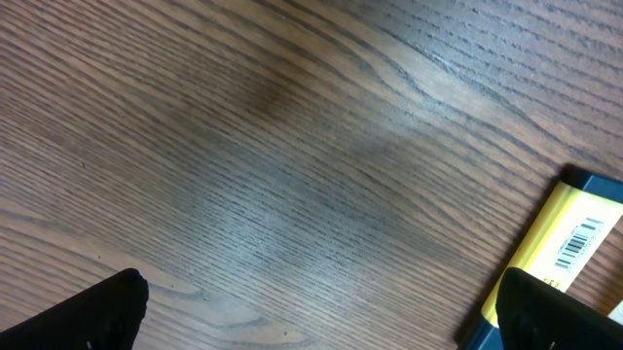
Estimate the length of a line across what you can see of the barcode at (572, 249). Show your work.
Actual size ~ 2.5 cm
Edges: (559, 267), (594, 220)
Size in pixels = sqrt((594 - 559)**2 + (267 - 220)**2) = 59 px
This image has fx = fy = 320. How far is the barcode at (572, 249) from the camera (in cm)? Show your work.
Distance from the camera = focal length * actual size / size in pixels = 320 * 2.5 / 59 = 13.6 cm
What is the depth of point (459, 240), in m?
0.156
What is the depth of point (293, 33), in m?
0.130
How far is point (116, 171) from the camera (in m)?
0.161
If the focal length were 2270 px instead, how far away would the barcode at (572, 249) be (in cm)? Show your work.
Distance from the camera = focal length * actual size / size in pixels = 2270 * 2.5 / 59 = 96.2 cm
